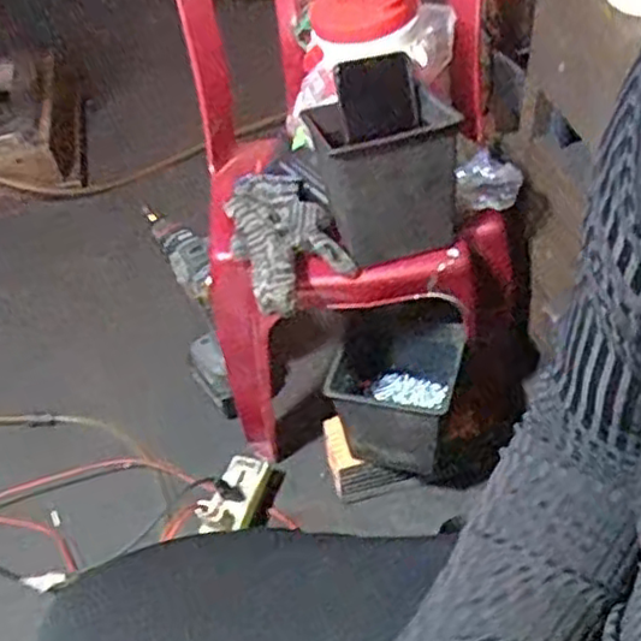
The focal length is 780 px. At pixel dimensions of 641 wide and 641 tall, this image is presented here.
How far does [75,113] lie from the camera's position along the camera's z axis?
1.426 meters

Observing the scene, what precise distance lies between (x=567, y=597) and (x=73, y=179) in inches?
51.07

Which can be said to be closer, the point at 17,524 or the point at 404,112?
the point at 404,112

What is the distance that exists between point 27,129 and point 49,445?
2.227 ft

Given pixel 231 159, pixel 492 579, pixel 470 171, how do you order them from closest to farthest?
pixel 492 579, pixel 470 171, pixel 231 159

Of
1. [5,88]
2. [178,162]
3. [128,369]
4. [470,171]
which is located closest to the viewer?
[470,171]

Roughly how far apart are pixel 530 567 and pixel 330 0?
64.0 centimetres

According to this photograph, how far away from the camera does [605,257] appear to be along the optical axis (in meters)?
0.311

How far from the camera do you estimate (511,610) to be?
37.0 cm

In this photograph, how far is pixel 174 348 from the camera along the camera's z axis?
141.4 cm

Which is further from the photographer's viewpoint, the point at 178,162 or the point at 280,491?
the point at 178,162

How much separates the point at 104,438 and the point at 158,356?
1.046ft

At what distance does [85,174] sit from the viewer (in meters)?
1.483

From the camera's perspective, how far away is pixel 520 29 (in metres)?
0.954

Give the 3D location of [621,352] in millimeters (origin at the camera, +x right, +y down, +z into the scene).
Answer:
(128, 14, 333)

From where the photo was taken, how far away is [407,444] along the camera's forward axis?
841 millimetres

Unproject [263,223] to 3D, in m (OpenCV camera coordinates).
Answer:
(-0.057, -0.098, 0.792)

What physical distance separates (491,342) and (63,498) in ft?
1.823

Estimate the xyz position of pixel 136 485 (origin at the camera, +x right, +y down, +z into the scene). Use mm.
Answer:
(-231, 207, 985)

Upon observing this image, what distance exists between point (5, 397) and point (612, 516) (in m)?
1.100

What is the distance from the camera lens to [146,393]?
1.413m

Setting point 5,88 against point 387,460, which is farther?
point 5,88

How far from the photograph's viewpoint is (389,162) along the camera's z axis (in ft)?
2.251
